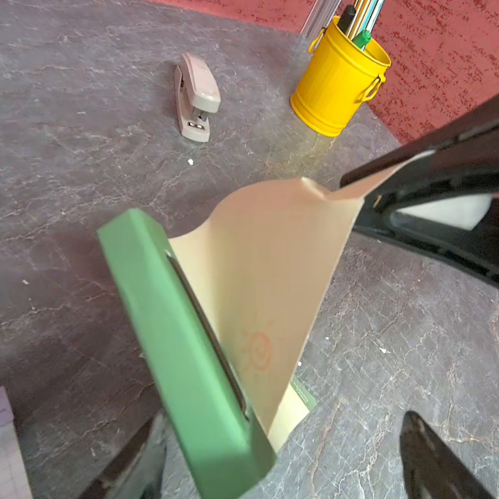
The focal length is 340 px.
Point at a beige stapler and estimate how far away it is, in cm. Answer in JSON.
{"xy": [195, 86], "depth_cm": 32.0}
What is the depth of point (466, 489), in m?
0.067
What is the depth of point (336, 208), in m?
0.091
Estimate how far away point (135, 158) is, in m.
0.294
